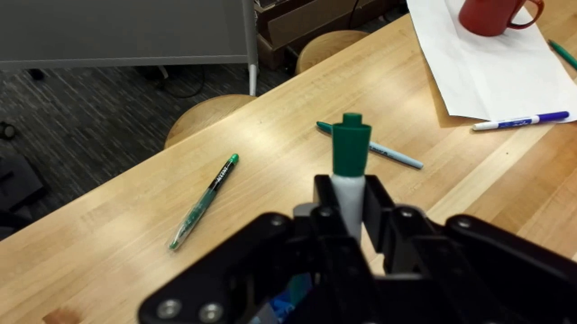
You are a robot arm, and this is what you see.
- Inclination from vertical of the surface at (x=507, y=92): 89 deg
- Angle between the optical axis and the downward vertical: 30 deg
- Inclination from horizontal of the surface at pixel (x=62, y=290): 0 deg
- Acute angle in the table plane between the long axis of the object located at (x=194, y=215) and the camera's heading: 25 deg
